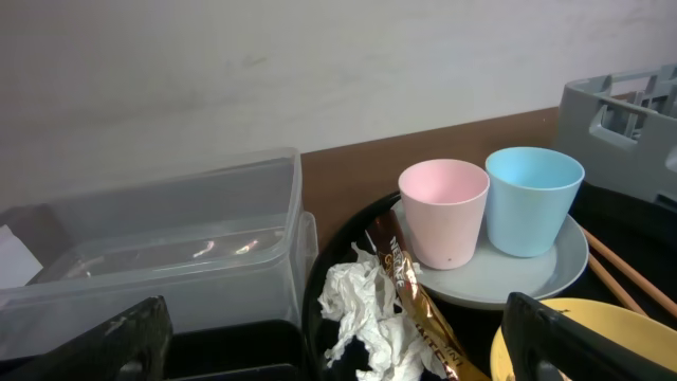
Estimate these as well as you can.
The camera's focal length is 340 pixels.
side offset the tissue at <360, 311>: right by 16 millimetres
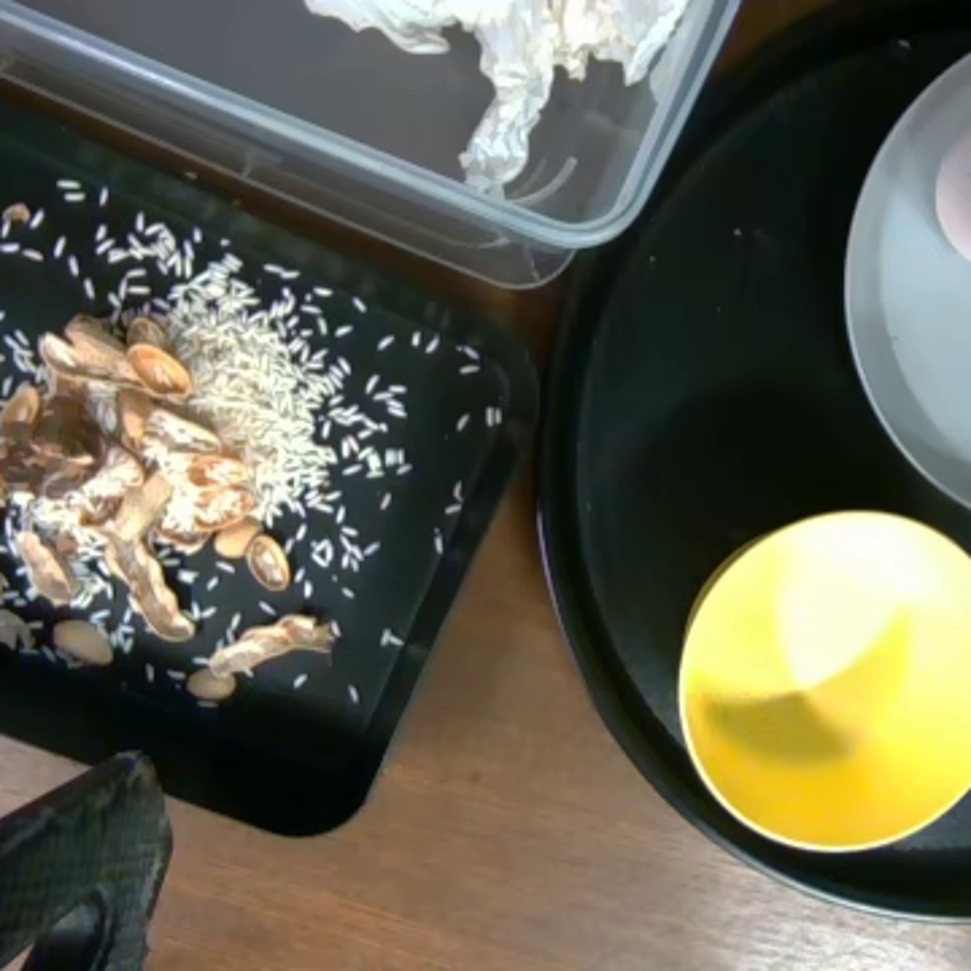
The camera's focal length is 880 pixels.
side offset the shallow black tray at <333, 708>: left by 99 millimetres
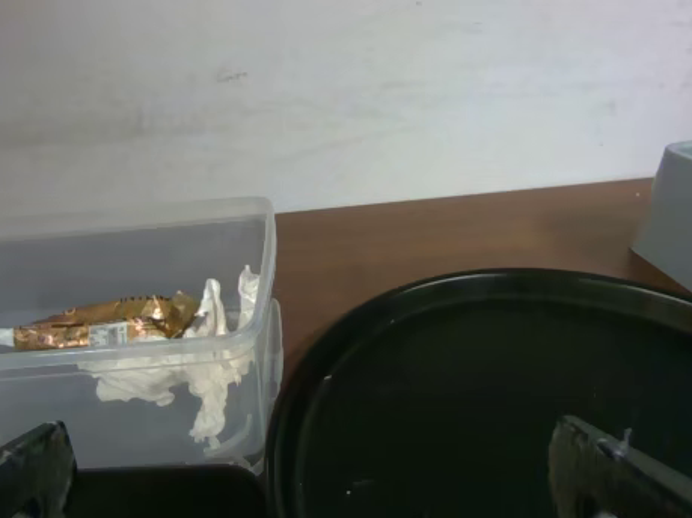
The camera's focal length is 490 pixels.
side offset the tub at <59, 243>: left by 213 millimetres
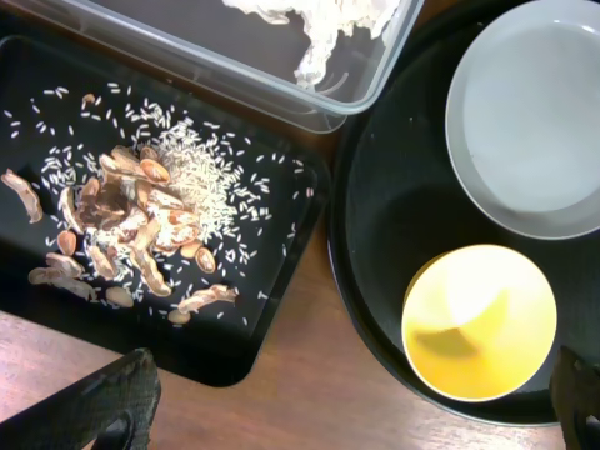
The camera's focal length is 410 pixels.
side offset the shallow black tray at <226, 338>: left by 106 millimetres
